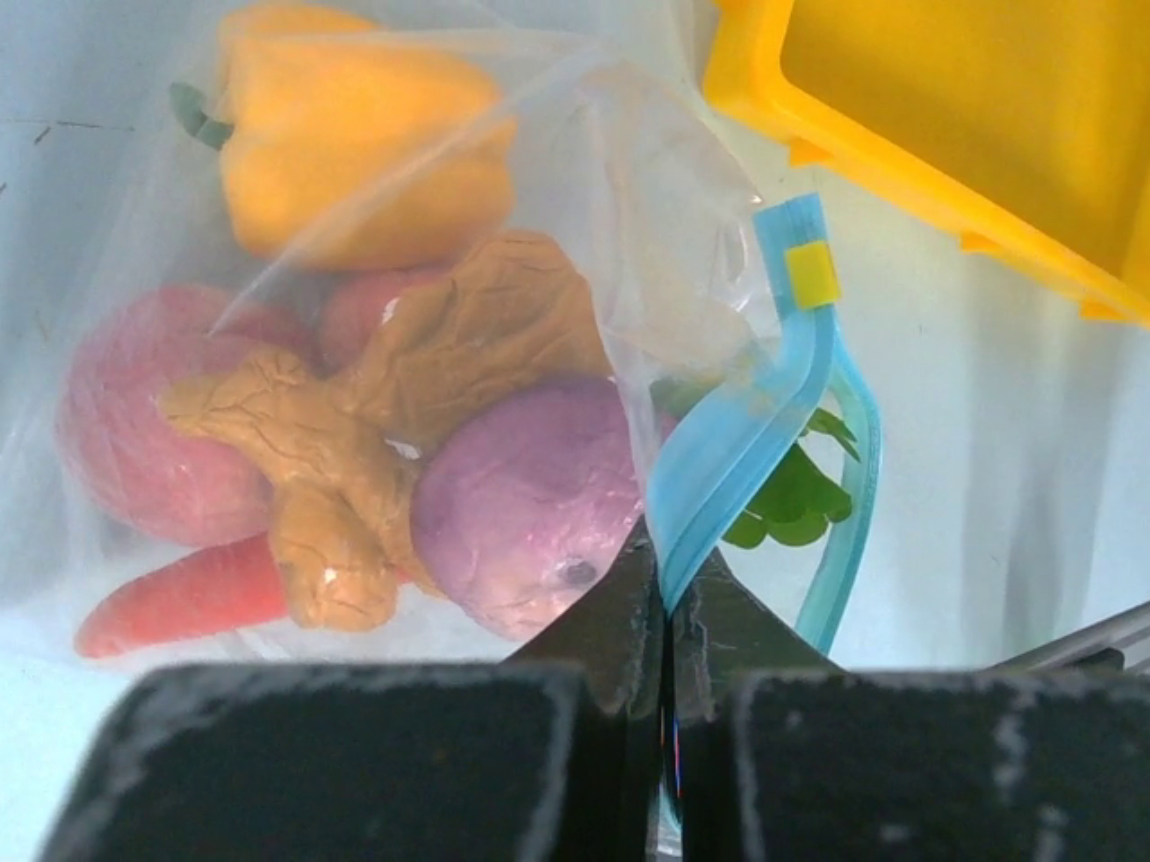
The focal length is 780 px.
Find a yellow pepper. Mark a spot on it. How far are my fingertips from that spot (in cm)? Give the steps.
Where the fingertips would meet: at (672, 531), depth ≈ 14.9 cm
Yellow pepper: at (365, 175), depth ≈ 21.8 cm
Forward = object depth - fingertip depth = 21.8 - 14.9 = 6.9 cm
Right of the fingertips ≈ -8.8 cm
Down from the fingertips ≈ -9.2 cm
Distance = √(forward² + right² + down²) = √(6.9² + (-8.8)² + (-9.2)²) = 14.5 cm
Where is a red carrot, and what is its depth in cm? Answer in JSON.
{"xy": [212, 593], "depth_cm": 23.0}
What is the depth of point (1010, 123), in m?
0.433
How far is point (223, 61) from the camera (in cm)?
22.3
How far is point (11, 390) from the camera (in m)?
0.226
